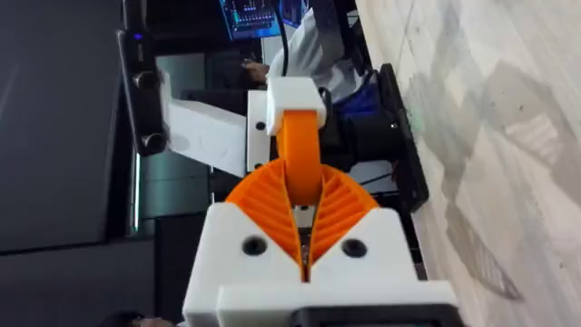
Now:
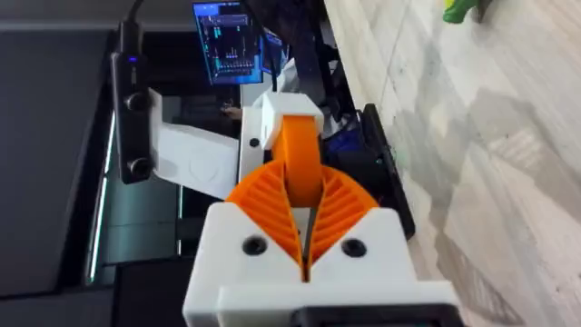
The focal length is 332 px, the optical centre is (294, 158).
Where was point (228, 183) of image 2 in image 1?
[238, 160]
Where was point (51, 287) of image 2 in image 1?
[99, 238]
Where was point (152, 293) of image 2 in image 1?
[189, 243]
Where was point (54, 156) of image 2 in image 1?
[89, 118]
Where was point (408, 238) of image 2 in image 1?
[422, 204]
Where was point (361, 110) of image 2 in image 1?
[378, 70]
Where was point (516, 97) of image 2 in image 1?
[534, 67]
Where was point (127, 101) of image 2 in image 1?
[136, 79]
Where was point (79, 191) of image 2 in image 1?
[115, 150]
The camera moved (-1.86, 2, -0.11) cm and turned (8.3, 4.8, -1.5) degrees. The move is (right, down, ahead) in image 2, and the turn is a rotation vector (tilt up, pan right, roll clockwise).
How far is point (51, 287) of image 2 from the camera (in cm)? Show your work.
In image 1: (99, 238)
Lens distortion: small
Corrected for the turn = (99, 238) rotated by (-8.3, -4.8, 1.5) degrees = (46, 291)
Parallax in x = 46 − 51 = -5 px, too small to triangulate
Estimated depth ≈ 202.3 cm
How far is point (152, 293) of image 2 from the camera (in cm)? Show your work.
In image 1: (189, 243)
Lens distortion: small
Corrected for the turn = (189, 243) rotated by (-8.3, -4.8, 1.5) degrees = (148, 297)
Parallax in x = 148 − 152 = -4 px, too small to triangulate
Estimated depth ≈ 180.3 cm
